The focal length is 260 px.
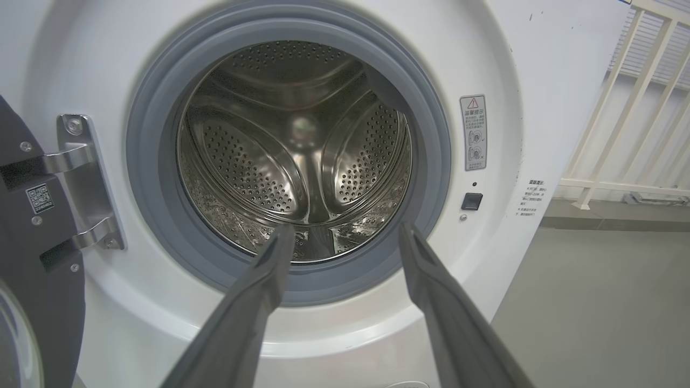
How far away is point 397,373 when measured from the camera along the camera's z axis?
41.2cm

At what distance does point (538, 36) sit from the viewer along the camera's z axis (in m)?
0.21

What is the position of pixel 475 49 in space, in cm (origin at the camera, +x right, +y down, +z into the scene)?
(11.0, -13.3, 21.7)

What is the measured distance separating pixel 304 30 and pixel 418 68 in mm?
102

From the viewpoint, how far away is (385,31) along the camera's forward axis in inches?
8.43

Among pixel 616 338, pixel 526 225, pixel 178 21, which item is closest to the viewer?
pixel 178 21

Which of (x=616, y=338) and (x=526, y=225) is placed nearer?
(x=526, y=225)

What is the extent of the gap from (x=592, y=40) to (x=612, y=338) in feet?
3.58

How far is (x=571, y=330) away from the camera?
0.83 meters

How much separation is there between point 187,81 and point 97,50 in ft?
0.22

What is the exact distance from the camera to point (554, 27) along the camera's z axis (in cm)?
20.3

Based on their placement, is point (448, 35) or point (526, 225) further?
point (526, 225)

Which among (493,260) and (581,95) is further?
(493,260)

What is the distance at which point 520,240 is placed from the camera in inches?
12.12

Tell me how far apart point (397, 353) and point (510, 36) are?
15.89 inches

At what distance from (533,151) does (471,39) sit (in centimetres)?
12.6

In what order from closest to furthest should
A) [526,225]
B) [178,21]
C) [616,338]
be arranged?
[178,21]
[526,225]
[616,338]

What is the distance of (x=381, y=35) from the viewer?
213mm

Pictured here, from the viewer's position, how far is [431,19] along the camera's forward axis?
0.679ft

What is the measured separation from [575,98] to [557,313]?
3.174 ft

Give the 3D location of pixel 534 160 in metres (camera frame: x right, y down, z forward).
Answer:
(0.192, -0.047, 0.262)

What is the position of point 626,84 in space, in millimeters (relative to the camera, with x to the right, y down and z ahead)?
(1203, -526, 1046)

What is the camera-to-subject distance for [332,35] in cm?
21.2
